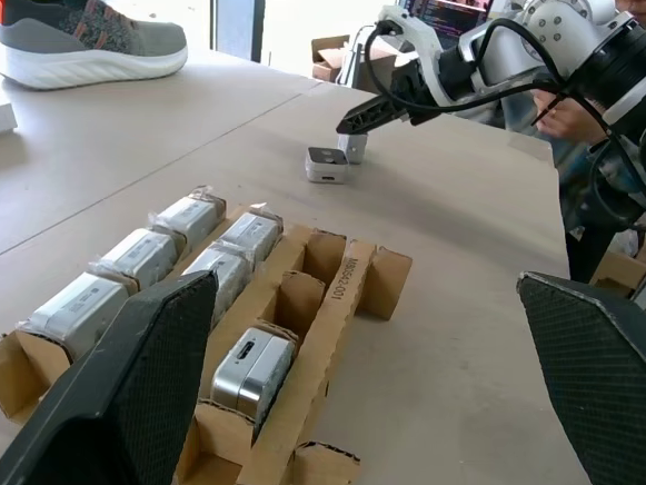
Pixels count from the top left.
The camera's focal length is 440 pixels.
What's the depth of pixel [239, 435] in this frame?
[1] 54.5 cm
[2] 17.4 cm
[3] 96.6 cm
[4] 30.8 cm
[2] 17.4 cm
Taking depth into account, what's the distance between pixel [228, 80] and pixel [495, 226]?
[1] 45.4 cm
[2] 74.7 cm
[1] 45.4 cm
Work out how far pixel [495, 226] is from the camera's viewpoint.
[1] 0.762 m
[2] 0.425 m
[2] 0.425 m
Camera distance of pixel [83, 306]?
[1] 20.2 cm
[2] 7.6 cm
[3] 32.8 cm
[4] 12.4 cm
[1] 20.2 cm
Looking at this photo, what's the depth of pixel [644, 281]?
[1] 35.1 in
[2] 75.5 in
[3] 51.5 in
[3] 51.5 in
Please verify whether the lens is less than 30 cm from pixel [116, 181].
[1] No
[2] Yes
[1] No
